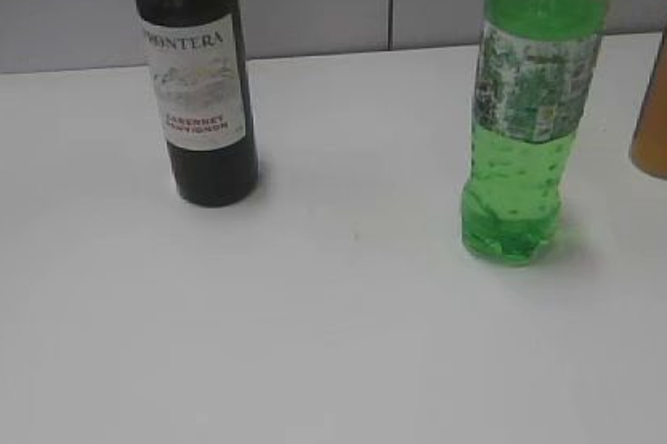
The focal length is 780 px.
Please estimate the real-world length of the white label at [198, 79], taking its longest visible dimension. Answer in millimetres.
80 mm
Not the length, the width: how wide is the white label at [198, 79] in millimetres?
55 mm
